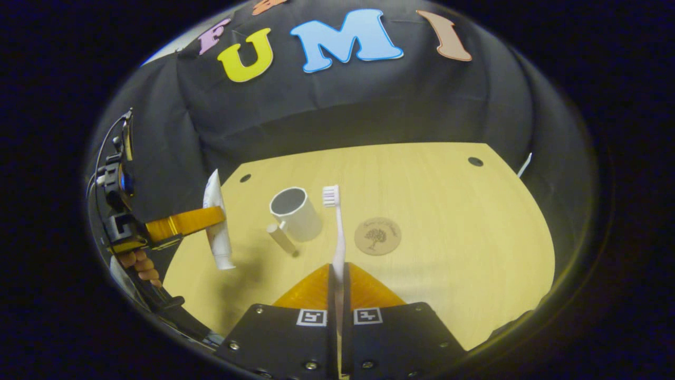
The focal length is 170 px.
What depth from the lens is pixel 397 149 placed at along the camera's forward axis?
0.575m

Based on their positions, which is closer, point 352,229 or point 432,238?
point 432,238

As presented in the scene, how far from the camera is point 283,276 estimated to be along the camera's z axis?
0.275 meters

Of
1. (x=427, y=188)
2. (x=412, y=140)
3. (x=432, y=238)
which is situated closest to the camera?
(x=432, y=238)

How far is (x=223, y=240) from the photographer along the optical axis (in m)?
0.197

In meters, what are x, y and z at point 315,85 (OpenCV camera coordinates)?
(-0.085, -0.468, 0.510)

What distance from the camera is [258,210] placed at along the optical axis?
1.481 feet

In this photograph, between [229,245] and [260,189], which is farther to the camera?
[260,189]

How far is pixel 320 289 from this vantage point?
3.87 inches

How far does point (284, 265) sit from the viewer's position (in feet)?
0.973

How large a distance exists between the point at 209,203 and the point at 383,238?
304 millimetres

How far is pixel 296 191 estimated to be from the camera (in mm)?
332

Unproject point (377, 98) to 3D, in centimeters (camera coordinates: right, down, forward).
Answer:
(13.8, -38.3, 49.4)

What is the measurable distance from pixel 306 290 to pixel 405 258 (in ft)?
0.732

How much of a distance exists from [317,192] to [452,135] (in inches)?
22.29

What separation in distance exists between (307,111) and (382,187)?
45.5cm

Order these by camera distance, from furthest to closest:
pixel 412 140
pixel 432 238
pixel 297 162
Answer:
pixel 297 162 → pixel 412 140 → pixel 432 238

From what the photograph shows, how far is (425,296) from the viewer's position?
196mm

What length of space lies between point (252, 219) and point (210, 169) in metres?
0.791

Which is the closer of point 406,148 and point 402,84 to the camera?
point 402,84

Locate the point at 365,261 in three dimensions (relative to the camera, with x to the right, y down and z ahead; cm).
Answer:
(4.9, 13.4, 27.6)

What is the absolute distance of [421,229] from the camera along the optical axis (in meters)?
0.302

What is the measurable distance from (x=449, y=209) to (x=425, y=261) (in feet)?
0.508
